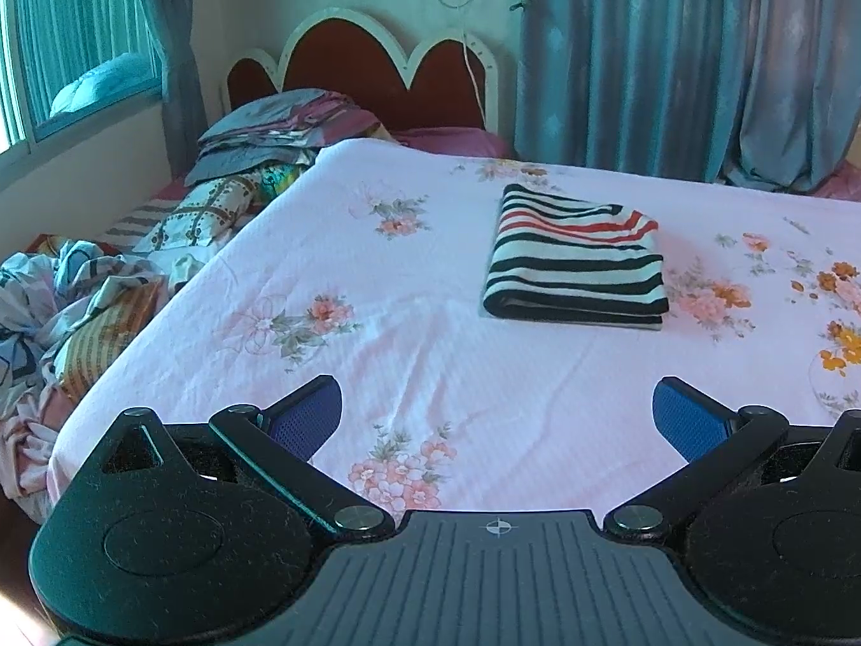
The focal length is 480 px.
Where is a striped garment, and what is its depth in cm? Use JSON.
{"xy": [575, 256], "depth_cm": 60.9}
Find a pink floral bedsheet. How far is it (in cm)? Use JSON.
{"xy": [403, 335], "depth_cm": 53.1}
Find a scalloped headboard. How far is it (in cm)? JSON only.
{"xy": [371, 73], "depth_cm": 190.6}
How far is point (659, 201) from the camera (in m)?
0.830
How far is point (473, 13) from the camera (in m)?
1.749
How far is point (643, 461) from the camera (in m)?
0.393
